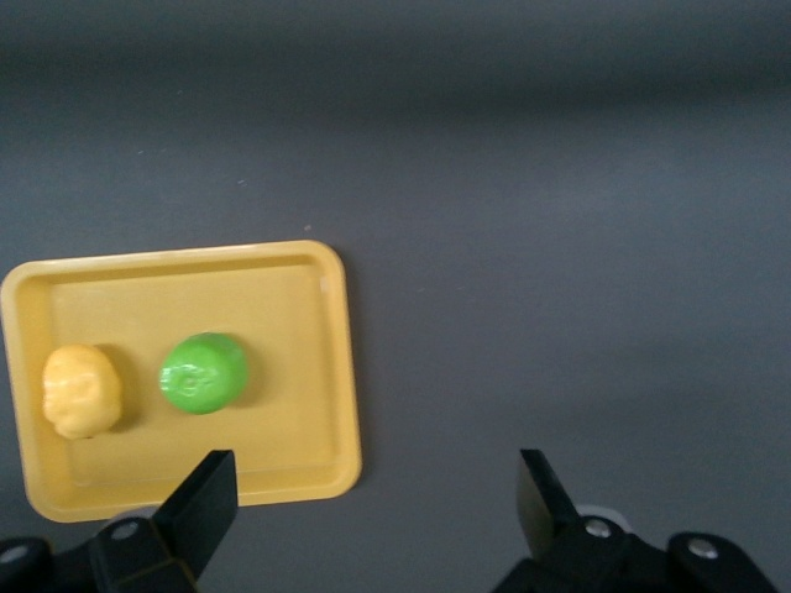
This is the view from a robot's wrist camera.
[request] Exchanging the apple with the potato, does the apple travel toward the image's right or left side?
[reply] left
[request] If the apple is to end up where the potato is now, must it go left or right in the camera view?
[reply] left
